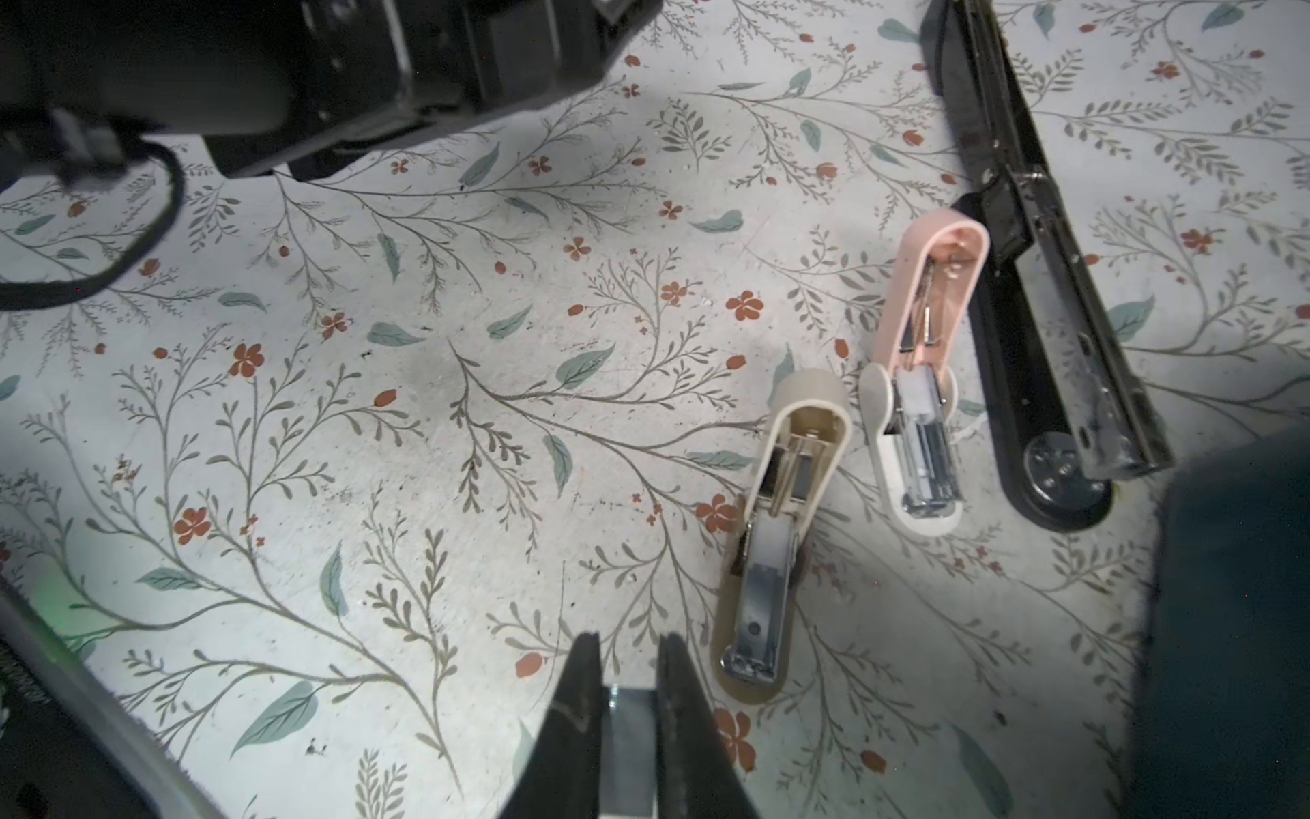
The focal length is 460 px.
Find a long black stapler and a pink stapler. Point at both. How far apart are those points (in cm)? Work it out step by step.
Long black stapler: at (1075, 428), depth: about 16.8 cm
Pink stapler: at (907, 379), depth: about 18.5 cm
Difference in the image plane: about 5.4 cm
Depth difference = 18.5 - 16.8 = 1.7 cm
Distance = sqrt(difference in the image plane^2 + depth difference^2) = sqrt(5.4^2 + 1.7^2) = 5.7 cm
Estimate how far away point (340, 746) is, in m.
0.172
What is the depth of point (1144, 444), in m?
0.156
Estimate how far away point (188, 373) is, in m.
0.236
